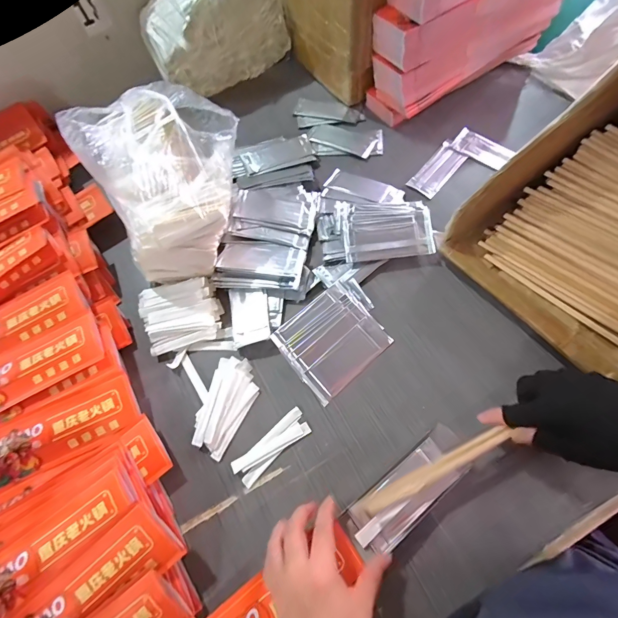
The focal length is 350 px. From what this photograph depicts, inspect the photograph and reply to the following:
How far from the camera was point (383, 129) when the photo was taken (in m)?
0.608

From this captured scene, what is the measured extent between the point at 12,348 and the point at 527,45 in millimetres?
963

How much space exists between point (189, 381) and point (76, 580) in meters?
0.216

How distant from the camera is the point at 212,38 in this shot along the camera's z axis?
1.963ft

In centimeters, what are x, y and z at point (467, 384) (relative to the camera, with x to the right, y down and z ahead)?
(19.7, 9.3, 44.1)

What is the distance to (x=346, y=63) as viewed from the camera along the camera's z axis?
1.855ft

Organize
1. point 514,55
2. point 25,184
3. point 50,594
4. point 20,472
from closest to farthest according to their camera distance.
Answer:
point 50,594 < point 20,472 < point 25,184 < point 514,55

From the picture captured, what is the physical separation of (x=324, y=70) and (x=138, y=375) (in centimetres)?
61.6

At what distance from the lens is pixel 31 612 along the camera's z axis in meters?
0.340

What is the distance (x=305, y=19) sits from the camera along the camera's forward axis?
0.575m

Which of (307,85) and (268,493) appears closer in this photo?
(268,493)

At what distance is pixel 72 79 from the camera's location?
0.615 m

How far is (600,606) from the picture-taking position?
21.7cm

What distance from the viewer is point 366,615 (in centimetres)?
30.0

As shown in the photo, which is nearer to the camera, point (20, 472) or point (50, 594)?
point (50, 594)

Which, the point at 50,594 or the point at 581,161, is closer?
the point at 50,594

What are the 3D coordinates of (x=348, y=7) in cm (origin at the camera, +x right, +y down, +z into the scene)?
(5.7, -43.6, 48.7)

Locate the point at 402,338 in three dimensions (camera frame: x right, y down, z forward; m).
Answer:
(0.124, 0.039, 0.463)

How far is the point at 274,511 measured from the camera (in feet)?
1.330

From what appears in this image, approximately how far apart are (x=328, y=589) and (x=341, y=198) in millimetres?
467

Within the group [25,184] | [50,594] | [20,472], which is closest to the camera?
[50,594]

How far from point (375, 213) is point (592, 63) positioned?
486mm

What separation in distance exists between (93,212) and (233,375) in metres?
0.356
